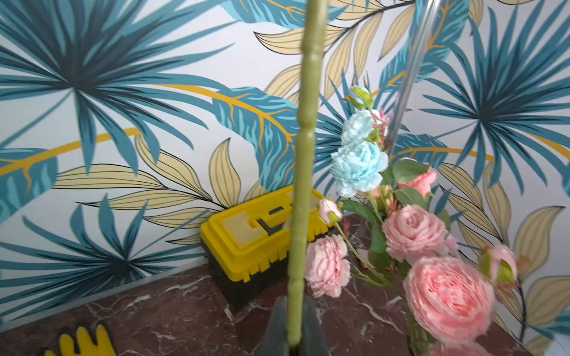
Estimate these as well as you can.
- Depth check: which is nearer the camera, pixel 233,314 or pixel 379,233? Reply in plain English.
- Looks like pixel 379,233.
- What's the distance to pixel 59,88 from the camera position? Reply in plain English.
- About 17.1 inches from the camera.
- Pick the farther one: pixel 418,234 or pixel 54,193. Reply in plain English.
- Pixel 54,193, it's more distant.
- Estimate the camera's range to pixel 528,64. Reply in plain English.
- About 22.9 inches.
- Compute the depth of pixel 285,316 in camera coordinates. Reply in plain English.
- About 3.3 inches from the camera.
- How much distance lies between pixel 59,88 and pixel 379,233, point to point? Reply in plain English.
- My estimate is 22.2 inches.
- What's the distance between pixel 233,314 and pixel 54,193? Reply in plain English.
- Just about 17.7 inches.
